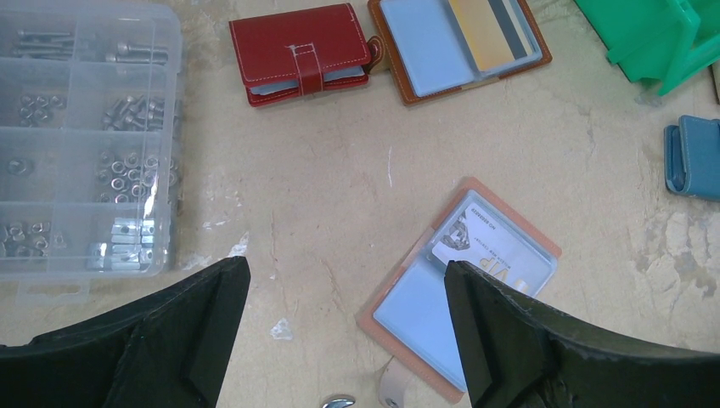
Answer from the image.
Find the depth of the spot at [421, 276].
Answer:
293 mm
camera to the spot at [70, 92] longer than camera to the spot at [235, 86]? Yes or no?
Answer:
No
What's the camera depth reading for the spot at [525, 215]?
Answer:
328 mm
dist the spot at [525, 215] to the spot at [553, 237]?
Answer:
33 mm
From where this photo was taken, how far away is the spot at [210, 203]?
Answer:
294 mm
What is the distance between the camera and the spot at [345, 102]?
Answer:
323 mm
Range to the spot at [553, 237]?
Answer:
329 mm
what's the real distance the spot at [235, 86] to the spot at [70, 92]
Answer:
115 mm
